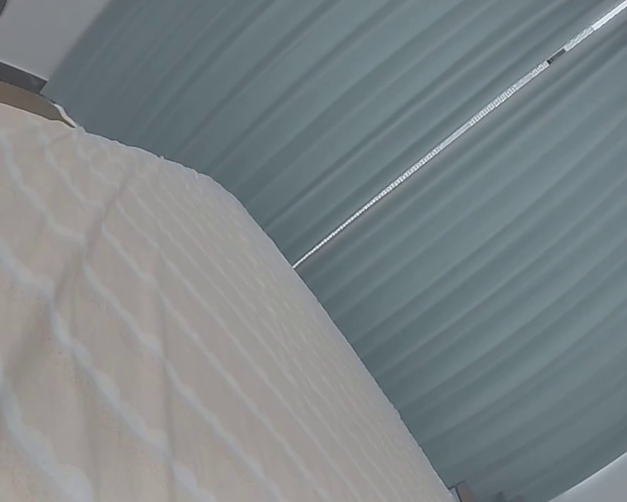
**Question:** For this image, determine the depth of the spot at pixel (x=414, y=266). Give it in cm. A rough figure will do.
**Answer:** 155 centimetres.

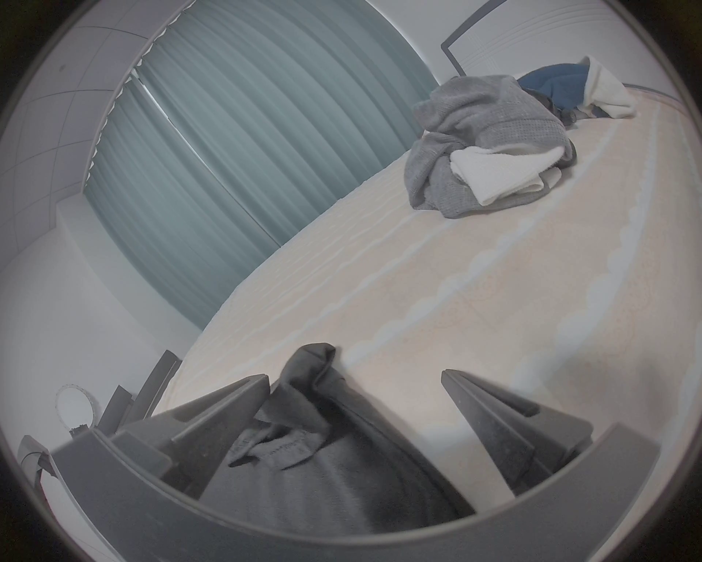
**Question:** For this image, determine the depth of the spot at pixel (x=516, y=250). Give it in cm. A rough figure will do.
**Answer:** 11 centimetres.

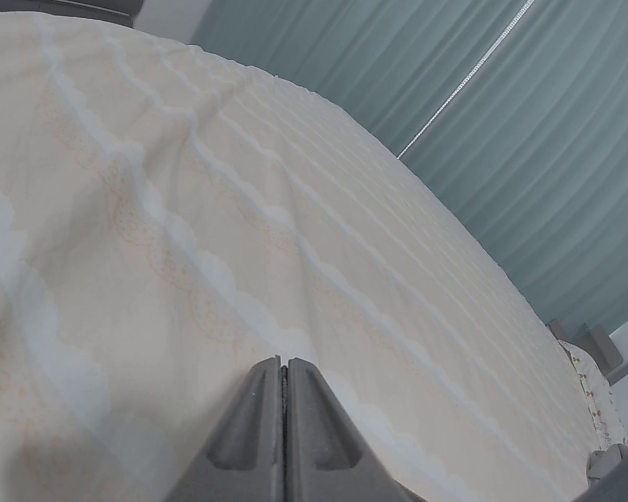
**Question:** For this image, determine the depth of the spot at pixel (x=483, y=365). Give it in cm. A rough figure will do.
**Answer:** 26 centimetres.

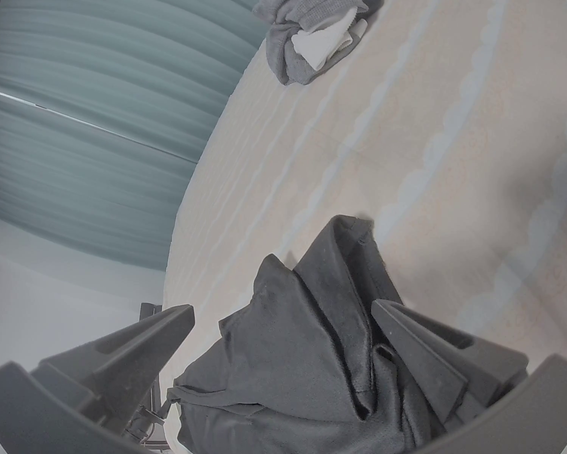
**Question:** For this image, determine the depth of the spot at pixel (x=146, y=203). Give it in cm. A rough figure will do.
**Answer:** 157 centimetres.

